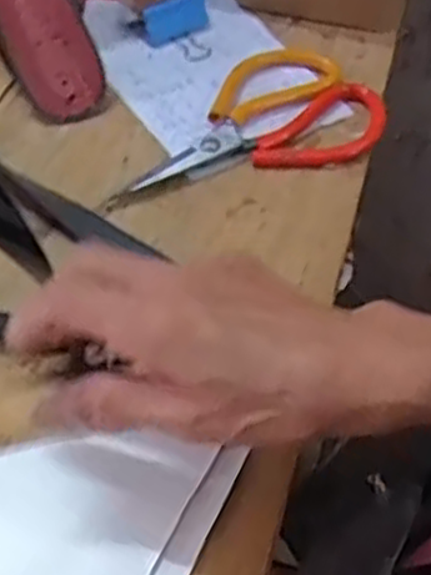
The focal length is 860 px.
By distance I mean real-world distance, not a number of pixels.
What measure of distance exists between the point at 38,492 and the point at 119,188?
0.191m

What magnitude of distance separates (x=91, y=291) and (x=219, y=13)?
1.174 ft

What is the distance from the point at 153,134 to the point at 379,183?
562 millimetres

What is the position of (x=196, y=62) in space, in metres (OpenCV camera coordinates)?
(-0.014, -0.160, 0.606)

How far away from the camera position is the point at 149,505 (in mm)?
393

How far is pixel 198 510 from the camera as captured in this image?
0.395 m

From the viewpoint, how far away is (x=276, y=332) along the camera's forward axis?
13.09 inches

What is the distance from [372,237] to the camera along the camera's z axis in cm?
111.3

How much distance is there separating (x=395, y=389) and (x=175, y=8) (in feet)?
1.272

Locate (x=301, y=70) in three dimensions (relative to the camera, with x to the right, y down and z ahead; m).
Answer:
(0.061, -0.154, 0.598)

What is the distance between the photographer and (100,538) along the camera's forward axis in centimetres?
38.6

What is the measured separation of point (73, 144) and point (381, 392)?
29.7cm

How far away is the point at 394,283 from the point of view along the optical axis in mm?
1144

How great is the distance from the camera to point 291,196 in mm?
527

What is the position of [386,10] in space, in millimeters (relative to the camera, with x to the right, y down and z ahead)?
(139, -225, 676)

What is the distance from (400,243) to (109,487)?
0.775m

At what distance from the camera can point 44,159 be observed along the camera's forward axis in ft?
1.743

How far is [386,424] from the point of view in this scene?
1.088ft
